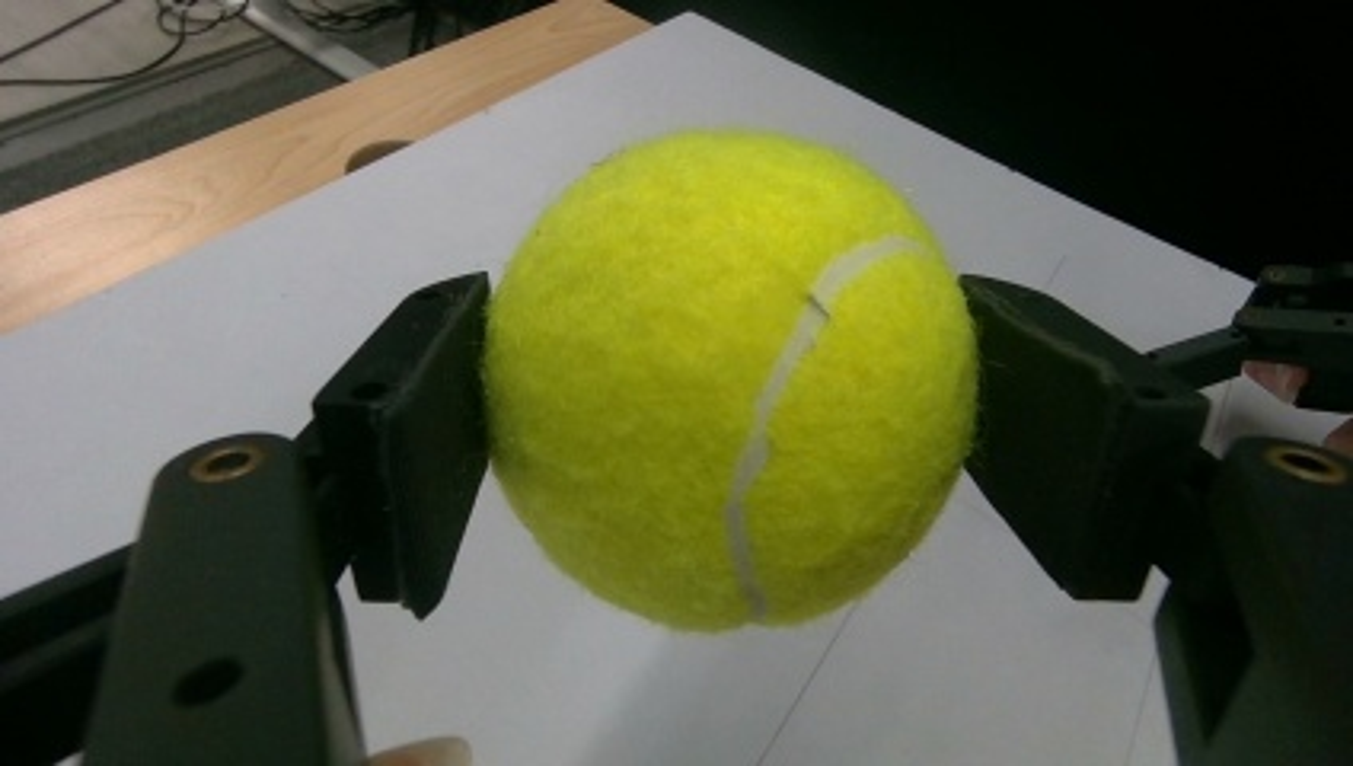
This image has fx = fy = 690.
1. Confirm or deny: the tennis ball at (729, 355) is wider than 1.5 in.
yes
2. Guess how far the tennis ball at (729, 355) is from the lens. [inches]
2.5 in
